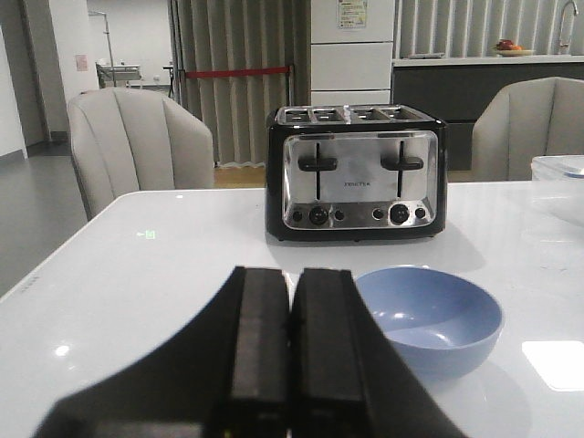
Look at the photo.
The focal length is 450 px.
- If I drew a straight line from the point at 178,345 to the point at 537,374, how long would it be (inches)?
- 16.0 in
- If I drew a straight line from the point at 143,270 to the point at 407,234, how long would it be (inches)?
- 14.6 in
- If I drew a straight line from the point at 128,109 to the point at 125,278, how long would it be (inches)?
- 44.0 in
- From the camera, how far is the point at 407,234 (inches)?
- 25.6 in
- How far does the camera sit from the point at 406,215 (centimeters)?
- 64.4 cm
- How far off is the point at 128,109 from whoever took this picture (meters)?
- 1.555 m
